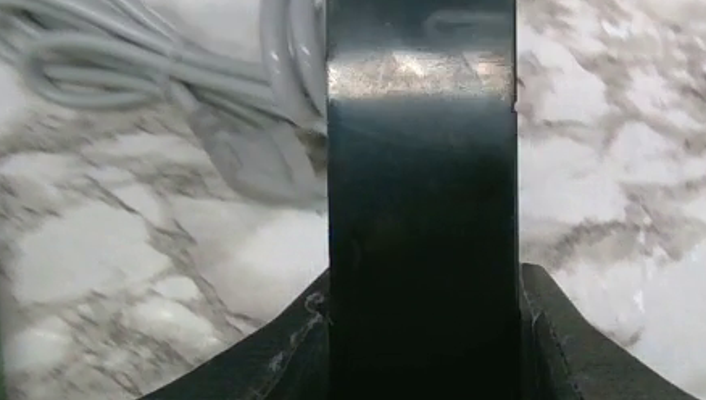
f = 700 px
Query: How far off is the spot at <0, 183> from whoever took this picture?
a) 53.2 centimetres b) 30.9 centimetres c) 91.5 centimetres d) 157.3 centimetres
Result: b)
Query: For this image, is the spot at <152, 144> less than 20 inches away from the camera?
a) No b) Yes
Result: b)
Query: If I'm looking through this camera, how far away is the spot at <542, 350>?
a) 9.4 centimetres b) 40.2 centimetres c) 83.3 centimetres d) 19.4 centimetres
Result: a)
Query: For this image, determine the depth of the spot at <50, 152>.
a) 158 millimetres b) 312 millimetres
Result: b)
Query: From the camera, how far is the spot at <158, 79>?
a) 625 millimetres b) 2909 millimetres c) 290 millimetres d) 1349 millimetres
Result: c)
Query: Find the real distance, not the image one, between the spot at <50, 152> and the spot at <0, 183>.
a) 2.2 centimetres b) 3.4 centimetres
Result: a)
